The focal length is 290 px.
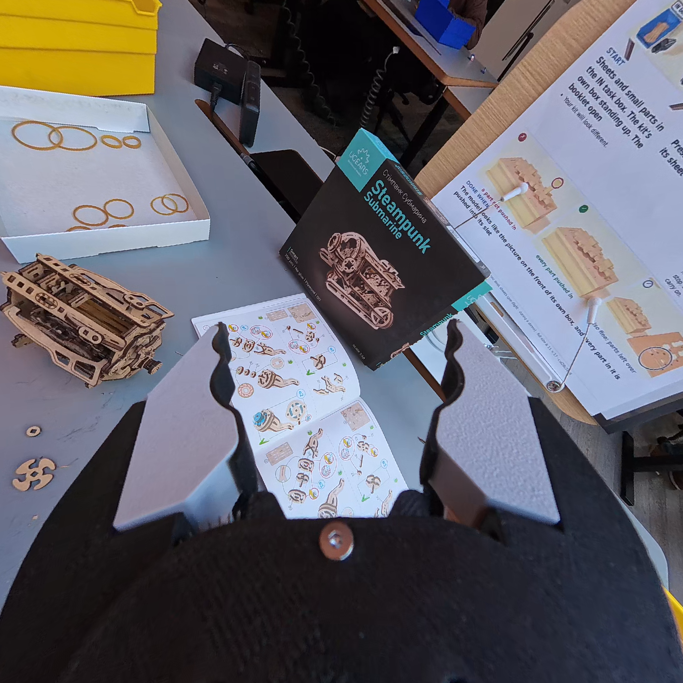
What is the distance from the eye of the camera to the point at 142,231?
0.957 ft

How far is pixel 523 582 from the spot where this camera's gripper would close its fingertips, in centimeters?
12.3

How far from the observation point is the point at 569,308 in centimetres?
28.4

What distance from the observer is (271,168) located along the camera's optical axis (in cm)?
45.8

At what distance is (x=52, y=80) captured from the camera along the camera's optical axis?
1.056 ft

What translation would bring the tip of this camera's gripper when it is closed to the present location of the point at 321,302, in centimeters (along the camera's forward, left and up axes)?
(21.4, 2.5, 3.7)

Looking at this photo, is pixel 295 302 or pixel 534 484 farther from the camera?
pixel 295 302

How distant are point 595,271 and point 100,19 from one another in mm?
573

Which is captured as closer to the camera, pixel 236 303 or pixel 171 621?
pixel 171 621

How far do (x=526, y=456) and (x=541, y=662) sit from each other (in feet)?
0.126

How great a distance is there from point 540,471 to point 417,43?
1776 mm

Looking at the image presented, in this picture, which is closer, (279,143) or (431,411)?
(431,411)

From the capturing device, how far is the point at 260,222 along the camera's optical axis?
1.312 ft

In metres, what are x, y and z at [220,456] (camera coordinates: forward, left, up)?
(0.068, 0.029, -0.028)

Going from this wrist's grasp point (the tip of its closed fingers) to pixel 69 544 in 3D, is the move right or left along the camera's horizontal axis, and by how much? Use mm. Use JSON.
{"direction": "left", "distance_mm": 49}

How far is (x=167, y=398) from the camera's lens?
0.279 ft

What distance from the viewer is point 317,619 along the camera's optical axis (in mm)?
42

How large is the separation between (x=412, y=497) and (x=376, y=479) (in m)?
0.279

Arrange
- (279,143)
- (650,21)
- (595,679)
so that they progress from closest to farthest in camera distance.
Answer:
(595,679), (650,21), (279,143)

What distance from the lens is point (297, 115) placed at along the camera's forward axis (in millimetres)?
1917

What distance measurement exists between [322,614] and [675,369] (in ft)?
1.240

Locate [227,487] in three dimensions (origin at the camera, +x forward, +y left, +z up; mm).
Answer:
(68, 27, -35)

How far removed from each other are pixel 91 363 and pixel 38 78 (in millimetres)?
356

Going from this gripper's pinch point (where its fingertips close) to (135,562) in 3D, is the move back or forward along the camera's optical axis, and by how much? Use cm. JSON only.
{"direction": "back", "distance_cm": 10.2}

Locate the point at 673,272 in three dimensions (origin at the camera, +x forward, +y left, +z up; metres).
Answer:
(0.243, -0.282, 0.058)

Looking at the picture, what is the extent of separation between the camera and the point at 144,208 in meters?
0.331

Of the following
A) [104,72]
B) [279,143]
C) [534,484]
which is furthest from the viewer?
[279,143]
